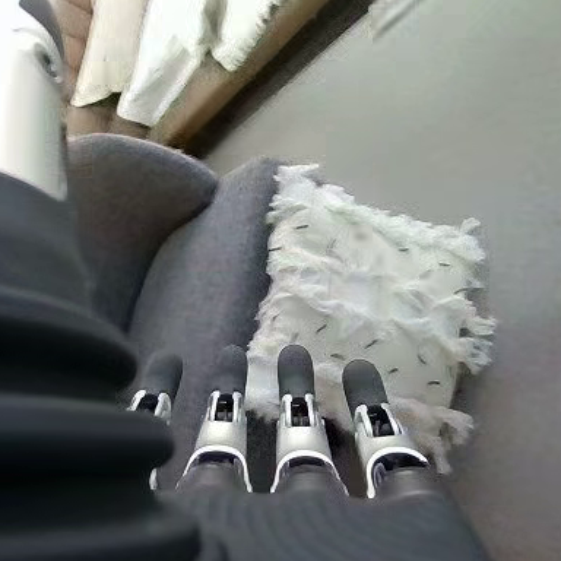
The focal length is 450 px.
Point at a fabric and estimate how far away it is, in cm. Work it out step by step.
Pixel: (371, 284)
Opposite edges: (271, 286), (486, 352)
Apparent size = √((486 − 271)² + (352 − 286)²) = 225 px
Actual size ≈ 37.7 cm
Distance = focal length × actual size / apparent size = 450 × 37.7 / 225 = 75.4 cm
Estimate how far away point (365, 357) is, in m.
0.68
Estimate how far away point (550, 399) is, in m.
0.68
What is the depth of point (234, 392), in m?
0.15
